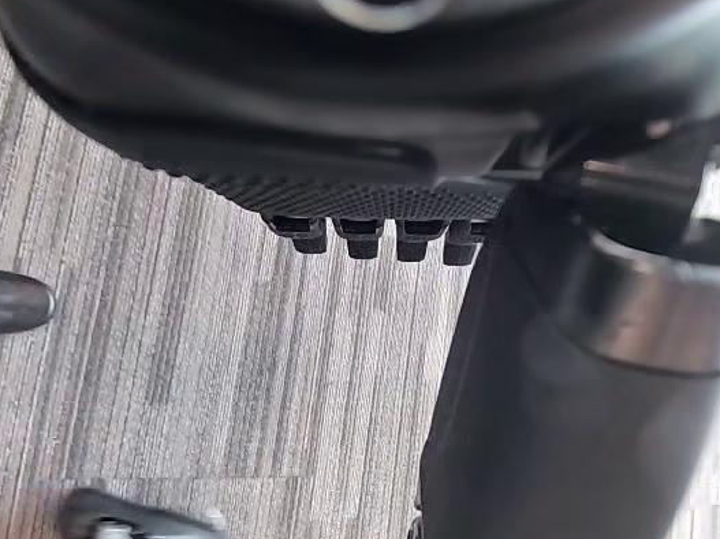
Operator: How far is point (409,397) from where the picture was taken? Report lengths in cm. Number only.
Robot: 67.0
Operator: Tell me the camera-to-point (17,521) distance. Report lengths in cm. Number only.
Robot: 48.2
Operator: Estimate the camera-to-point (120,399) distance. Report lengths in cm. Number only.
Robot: 53.0
